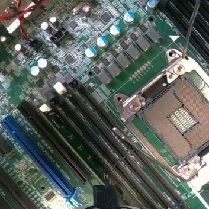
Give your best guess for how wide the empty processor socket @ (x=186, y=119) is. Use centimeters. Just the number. 4.9
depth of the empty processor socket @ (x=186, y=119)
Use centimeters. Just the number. 19.5
